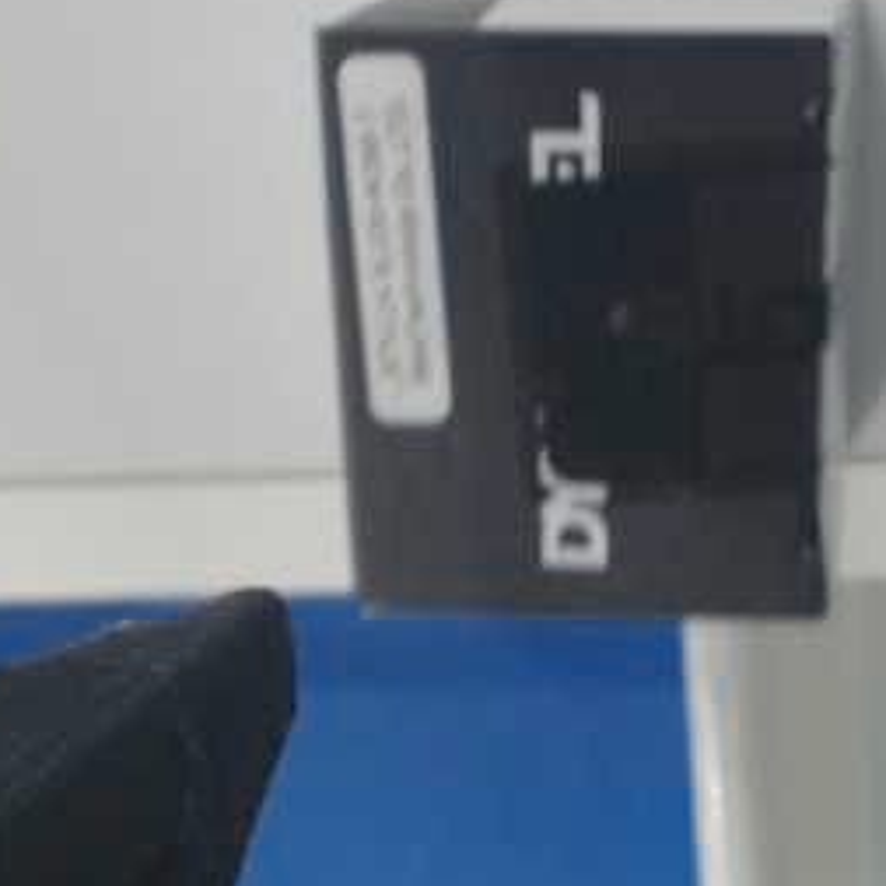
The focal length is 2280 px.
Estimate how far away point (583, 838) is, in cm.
38.8
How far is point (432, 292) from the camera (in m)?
0.22
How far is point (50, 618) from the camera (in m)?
0.38
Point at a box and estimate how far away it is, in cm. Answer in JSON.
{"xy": [576, 337], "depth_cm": 21.6}
